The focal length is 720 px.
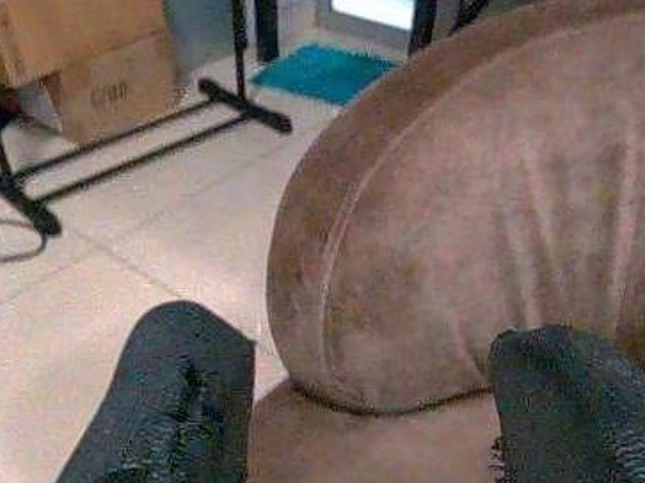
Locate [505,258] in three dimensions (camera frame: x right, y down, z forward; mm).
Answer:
(152, 15, 598)

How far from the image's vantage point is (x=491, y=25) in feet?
2.056

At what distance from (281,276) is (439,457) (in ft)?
0.661

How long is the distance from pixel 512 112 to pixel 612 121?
0.080 m

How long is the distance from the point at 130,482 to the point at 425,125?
53.5 centimetres

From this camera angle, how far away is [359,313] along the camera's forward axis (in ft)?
1.913

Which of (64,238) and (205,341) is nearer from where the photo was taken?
(205,341)

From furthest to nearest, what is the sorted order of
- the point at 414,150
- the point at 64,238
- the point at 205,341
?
the point at 64,238, the point at 414,150, the point at 205,341

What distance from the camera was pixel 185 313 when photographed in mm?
89

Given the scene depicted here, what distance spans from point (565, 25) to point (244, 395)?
58.9 cm

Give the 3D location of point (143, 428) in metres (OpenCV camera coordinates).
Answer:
(-0.016, 0.017, 0.065)

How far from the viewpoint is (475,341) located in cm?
62.7

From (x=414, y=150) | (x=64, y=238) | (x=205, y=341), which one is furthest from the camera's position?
(x=64, y=238)

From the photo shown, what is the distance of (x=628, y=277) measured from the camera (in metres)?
0.598

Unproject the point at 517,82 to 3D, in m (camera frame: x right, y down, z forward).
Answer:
(0.156, -0.126, 0.581)

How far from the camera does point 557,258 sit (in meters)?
0.601

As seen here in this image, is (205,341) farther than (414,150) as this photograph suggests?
No

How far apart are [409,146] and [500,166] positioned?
0.075 meters

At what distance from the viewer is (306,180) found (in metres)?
0.593

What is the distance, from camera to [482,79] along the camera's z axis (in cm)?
58.2

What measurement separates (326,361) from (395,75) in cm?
25.0

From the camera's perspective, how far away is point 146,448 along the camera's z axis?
6.2 centimetres
